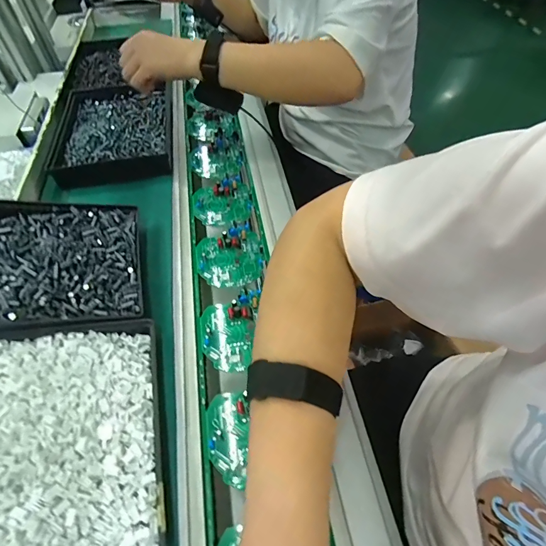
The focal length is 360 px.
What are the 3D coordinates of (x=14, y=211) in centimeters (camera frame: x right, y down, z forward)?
(-28.8, -6.8, 39.8)

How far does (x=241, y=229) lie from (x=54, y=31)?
3.782 ft

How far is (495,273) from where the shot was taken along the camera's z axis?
205 mm

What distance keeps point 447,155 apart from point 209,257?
0.30 meters

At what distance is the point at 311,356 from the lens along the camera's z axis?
0.24 meters

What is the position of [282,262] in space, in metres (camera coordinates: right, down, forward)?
(0.007, -0.008, 0.262)

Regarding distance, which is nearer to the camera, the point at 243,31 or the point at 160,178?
the point at 160,178

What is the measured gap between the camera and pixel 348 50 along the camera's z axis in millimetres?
470

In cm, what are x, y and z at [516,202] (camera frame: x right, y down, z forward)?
(12.5, -3.6, 18.3)

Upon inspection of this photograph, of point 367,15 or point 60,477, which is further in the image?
point 367,15

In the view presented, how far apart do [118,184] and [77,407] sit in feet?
1.10

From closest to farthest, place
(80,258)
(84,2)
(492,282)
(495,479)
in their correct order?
(492,282) < (495,479) < (80,258) < (84,2)

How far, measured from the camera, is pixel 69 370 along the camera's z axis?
310 mm

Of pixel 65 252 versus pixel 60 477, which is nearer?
pixel 60 477

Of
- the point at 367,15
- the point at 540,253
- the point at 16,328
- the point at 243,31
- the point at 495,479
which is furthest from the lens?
the point at 243,31

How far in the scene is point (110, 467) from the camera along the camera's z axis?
10.83 inches

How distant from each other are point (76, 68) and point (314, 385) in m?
0.75

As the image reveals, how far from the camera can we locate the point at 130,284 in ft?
1.23

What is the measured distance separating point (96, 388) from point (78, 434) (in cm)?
3.6

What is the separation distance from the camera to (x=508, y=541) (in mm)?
233

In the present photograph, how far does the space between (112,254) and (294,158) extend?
53.8cm

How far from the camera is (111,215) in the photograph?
16.78 inches

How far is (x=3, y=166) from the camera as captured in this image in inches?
26.07
